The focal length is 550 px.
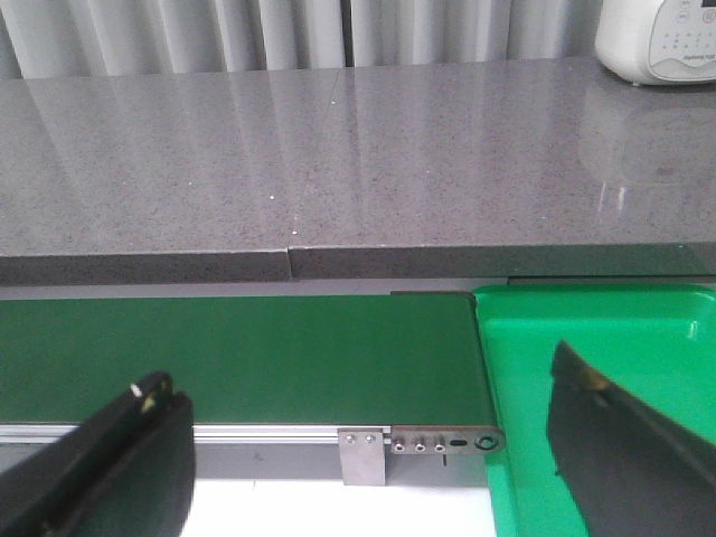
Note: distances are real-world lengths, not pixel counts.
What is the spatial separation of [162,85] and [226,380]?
769 millimetres

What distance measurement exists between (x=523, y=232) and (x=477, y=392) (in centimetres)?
19.8

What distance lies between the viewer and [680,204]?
22.72 inches

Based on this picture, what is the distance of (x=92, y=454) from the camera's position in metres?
0.081

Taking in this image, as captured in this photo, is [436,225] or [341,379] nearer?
[341,379]

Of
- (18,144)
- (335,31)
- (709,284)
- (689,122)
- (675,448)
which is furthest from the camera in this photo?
(335,31)

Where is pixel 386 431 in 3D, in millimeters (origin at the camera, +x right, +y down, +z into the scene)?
(23, 127, 401)

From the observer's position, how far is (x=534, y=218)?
57.1cm

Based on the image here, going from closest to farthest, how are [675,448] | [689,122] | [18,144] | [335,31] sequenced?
[675,448], [689,122], [18,144], [335,31]

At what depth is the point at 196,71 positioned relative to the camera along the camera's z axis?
111.7 centimetres

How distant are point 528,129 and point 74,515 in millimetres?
774

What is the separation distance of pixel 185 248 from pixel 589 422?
0.515 m

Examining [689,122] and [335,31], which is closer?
[689,122]

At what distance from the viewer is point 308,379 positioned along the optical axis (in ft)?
1.446

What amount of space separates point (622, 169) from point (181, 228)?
507 mm

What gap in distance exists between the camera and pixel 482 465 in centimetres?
44.6

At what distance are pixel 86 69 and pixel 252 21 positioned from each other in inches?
14.37

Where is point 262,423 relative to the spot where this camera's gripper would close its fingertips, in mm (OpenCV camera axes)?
(-71, 92, 293)

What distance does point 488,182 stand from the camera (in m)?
0.643

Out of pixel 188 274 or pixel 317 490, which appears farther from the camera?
pixel 188 274

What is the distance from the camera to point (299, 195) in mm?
646

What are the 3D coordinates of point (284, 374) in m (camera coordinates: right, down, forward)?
(-0.057, 0.096, 0.447)

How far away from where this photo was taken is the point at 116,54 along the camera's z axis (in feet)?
3.614

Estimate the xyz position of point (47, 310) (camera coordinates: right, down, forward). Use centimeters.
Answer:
(-29.1, 5.2, 52.7)

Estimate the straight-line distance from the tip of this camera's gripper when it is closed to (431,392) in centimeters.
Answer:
32.1

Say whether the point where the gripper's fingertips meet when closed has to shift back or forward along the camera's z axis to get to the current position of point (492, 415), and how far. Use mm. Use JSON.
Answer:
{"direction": "forward", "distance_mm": 287}

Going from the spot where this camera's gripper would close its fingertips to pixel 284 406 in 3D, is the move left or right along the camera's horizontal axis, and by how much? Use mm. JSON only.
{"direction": "left", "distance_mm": 56}
